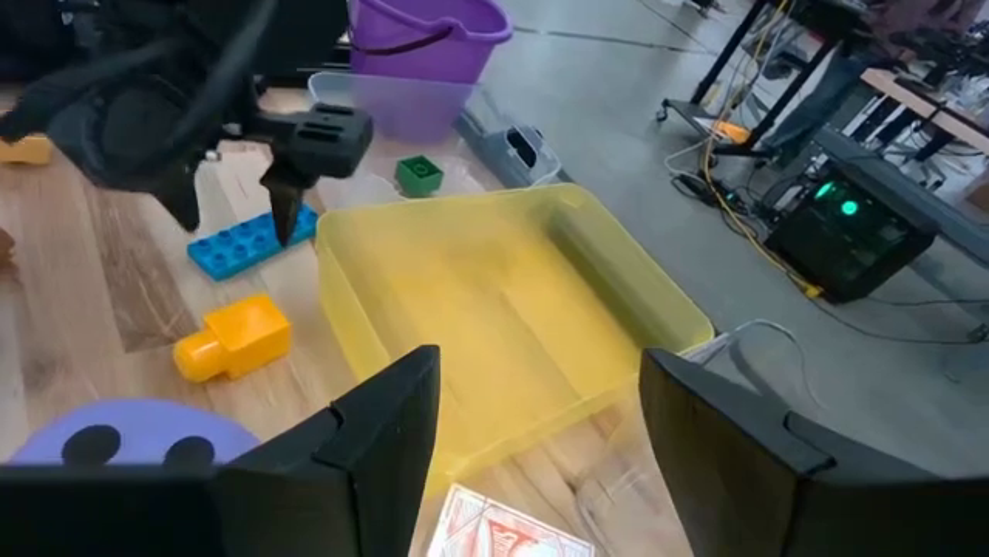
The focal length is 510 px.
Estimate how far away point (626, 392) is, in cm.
36.0
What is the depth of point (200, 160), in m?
0.25
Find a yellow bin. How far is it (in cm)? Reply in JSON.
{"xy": [510, 277], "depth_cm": 44.6}
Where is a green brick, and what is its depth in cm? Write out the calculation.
Location: (418, 172)
Edges: (396, 177), (442, 177)
Size in the image = 442 - 396 = 46 px
Real size: about 4.4 cm
Depth = focal length * real size / size in the image = 510 * 4.4 / 46 = 48.8 cm
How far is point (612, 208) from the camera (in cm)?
234.8
